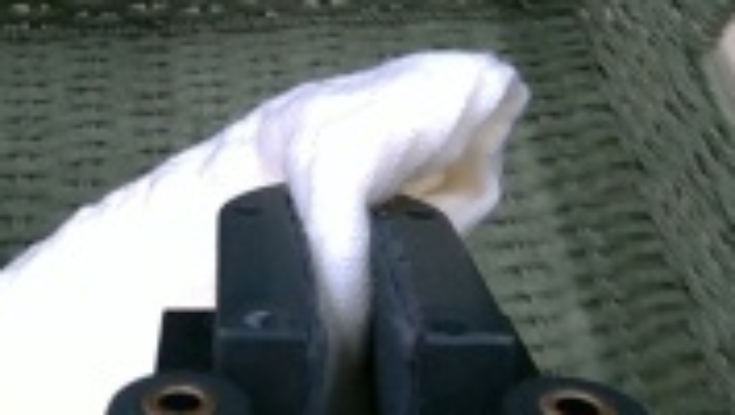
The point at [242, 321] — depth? approximately 71 mm
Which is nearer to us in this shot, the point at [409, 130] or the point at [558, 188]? the point at [409, 130]
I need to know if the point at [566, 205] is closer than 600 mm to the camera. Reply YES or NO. YES
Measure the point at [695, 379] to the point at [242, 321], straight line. approximately 284 mm
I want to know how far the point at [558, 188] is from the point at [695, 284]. approximately 61 mm
